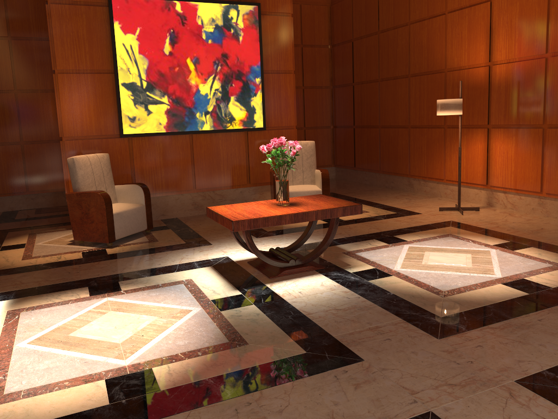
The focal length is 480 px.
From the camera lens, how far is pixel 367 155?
892 cm

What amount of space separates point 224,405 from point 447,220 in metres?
4.28

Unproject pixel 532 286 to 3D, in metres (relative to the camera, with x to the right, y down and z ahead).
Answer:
(1.85, 0.70, 3.53)

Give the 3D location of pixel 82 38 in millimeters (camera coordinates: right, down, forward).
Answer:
(-2385, -1834, 5845)

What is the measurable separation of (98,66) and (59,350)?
161 inches

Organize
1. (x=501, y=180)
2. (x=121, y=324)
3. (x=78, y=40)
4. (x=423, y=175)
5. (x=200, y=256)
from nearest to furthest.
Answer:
1. (x=121, y=324)
2. (x=200, y=256)
3. (x=78, y=40)
4. (x=501, y=180)
5. (x=423, y=175)

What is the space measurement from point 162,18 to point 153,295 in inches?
154

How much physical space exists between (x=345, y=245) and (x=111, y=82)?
3.56 metres

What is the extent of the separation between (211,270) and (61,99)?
317 cm

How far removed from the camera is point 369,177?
9.03m

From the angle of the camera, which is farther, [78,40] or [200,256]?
[78,40]

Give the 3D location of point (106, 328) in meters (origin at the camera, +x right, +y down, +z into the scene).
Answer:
(-1.10, 0.89, 3.09)

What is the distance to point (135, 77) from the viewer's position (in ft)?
20.0

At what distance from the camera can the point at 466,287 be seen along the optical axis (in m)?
3.55

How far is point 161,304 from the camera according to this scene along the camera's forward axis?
3.46 m

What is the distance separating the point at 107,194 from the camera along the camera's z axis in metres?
5.15

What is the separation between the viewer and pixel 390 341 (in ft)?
9.07

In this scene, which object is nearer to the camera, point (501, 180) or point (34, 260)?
point (34, 260)

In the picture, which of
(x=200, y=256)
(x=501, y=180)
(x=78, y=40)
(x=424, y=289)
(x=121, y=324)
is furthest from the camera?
(x=501, y=180)

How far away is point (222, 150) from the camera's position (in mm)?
6736

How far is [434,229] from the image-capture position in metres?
5.33

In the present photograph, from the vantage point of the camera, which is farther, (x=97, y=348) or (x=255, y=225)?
(x=255, y=225)

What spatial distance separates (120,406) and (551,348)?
7.35ft
